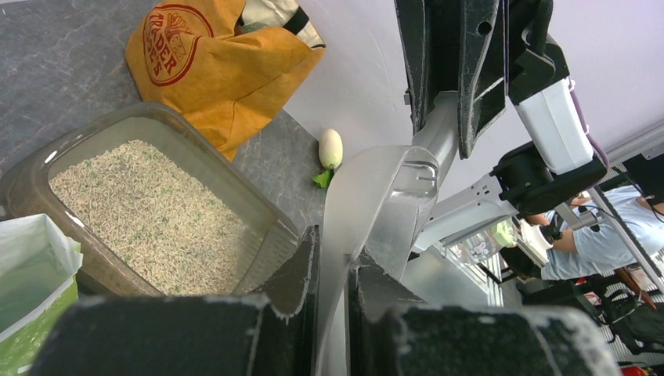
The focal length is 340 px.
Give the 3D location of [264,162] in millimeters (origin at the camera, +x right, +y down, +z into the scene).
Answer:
(-155, -56, 719)

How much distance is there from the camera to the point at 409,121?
856 mm

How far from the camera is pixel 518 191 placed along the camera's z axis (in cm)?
50.9

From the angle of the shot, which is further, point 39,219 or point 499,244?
point 499,244

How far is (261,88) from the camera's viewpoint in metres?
0.587

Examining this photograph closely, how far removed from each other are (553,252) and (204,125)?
155.9 cm

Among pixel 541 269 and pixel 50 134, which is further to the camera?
pixel 541 269

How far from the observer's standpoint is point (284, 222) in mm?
561

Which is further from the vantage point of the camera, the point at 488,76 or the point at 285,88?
the point at 285,88

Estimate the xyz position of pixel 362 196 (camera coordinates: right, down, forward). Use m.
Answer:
(0.010, 0.003, 0.138)

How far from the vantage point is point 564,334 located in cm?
3.1

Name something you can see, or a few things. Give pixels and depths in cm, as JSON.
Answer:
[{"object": "litter", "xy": [149, 211], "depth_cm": 49.9}, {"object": "small white vegetable", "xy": [330, 147], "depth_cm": 83.3}]

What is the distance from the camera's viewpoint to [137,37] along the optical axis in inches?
22.90

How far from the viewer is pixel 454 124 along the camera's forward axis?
0.215 metres

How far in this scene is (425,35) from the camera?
0.226 meters

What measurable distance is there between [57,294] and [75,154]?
0.309 m

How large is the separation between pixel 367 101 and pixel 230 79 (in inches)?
15.85

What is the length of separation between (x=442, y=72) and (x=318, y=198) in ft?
1.793
